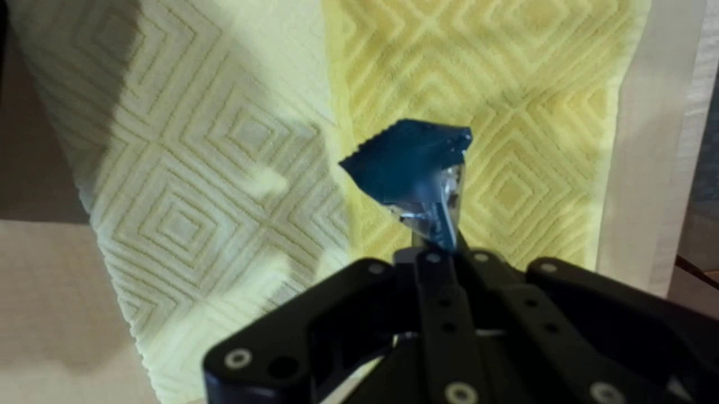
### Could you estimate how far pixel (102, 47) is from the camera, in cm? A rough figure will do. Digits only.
22

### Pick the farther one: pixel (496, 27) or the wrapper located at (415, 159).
pixel (496, 27)

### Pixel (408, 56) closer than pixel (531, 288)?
No.

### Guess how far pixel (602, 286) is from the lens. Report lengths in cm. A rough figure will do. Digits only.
11

